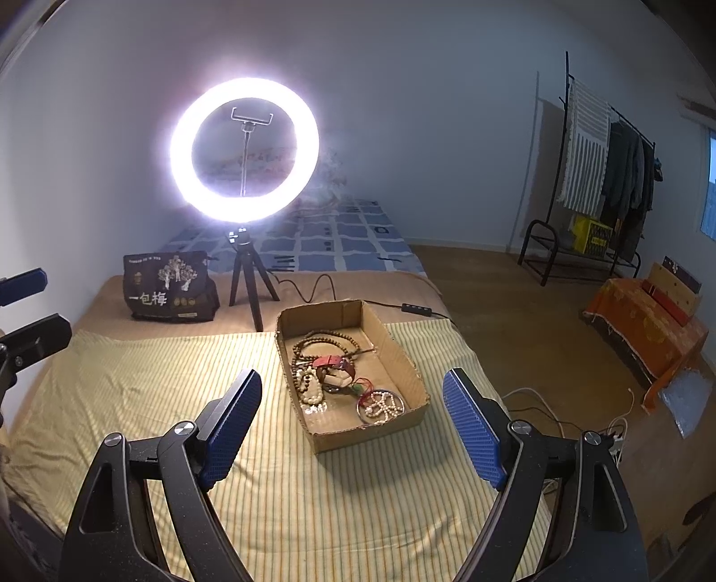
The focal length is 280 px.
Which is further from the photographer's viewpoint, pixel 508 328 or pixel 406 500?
pixel 508 328

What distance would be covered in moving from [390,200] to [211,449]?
5.990ft

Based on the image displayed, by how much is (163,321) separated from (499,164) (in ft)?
6.839

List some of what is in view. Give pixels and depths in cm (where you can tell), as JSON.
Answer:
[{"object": "striped yellow cloth", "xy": [134, 381], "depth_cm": 36.5}, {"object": "pale bead strand", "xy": [309, 387]}, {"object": "cardboard box", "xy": [405, 358], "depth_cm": 40.2}, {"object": "red band", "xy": [336, 363]}]

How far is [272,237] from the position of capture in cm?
100.5

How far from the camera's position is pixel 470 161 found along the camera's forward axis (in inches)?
62.69

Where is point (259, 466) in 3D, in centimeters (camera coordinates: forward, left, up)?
(29.2, 11.9, -21.7)

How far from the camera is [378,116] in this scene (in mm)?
1423

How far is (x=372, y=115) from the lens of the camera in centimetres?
141.8

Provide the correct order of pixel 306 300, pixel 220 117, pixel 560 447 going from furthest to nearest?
pixel 306 300 → pixel 220 117 → pixel 560 447

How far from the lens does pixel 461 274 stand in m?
1.582

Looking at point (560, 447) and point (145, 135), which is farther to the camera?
point (145, 135)

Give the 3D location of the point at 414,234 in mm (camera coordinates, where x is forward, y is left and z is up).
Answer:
(1871, -438, 446)

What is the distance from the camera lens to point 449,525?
0.753ft

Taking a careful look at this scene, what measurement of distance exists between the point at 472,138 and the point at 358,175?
0.832 meters

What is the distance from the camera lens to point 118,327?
47.2 centimetres

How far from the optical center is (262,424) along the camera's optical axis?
0.347m

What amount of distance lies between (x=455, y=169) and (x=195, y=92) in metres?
1.646
